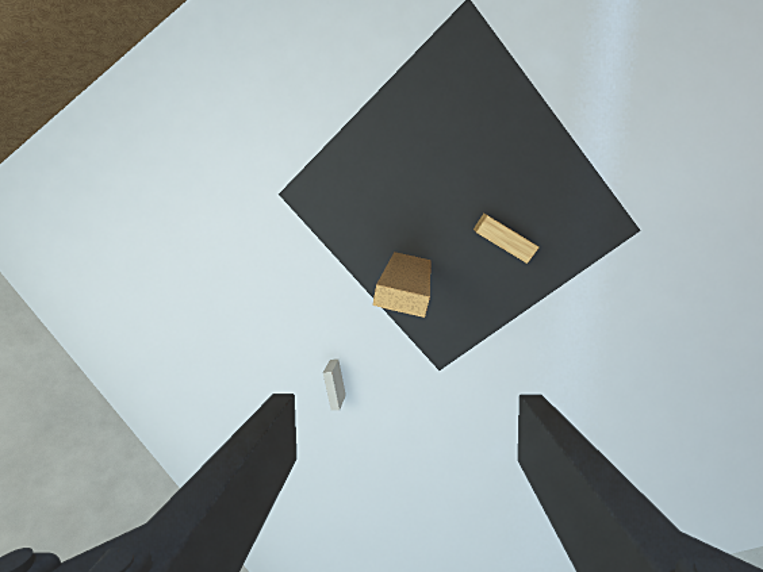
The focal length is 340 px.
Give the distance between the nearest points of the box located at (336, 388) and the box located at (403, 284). About 17.5 centimetres.
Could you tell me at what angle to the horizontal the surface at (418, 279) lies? About 90 deg.
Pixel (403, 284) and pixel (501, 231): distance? About 16.1 centimetres.
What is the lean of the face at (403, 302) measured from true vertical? About 90 deg.
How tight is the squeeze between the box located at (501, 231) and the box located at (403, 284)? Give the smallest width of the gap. About 7.1 centimetres.
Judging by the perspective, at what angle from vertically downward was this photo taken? About 19 deg.
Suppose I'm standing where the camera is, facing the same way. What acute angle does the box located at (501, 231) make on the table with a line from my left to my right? About 30 deg.
